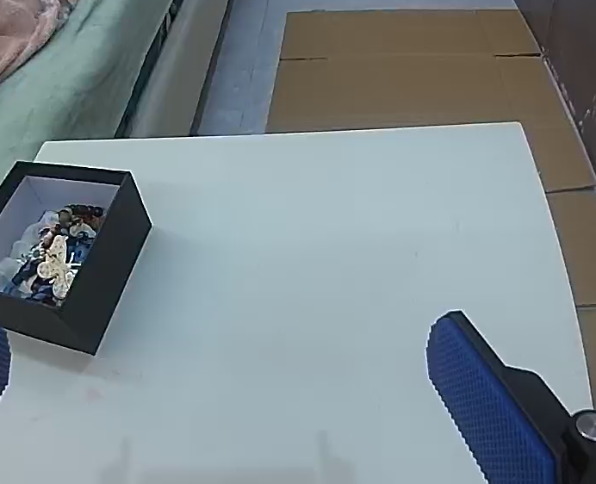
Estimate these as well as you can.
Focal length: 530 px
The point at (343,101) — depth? 1176mm
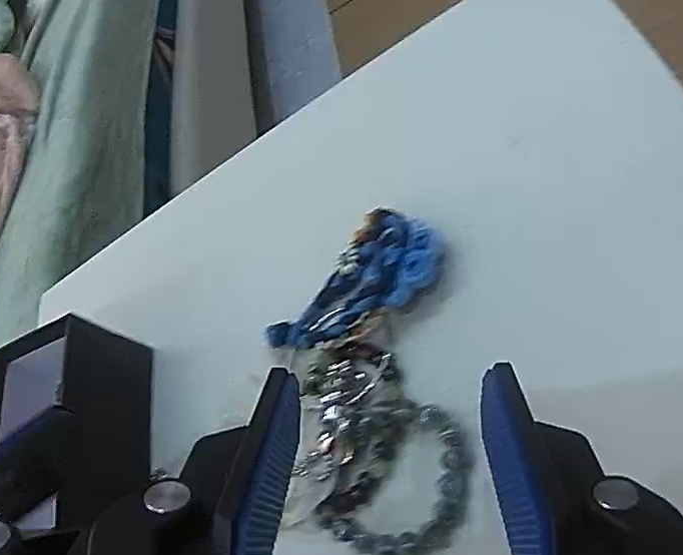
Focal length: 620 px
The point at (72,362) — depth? 296mm
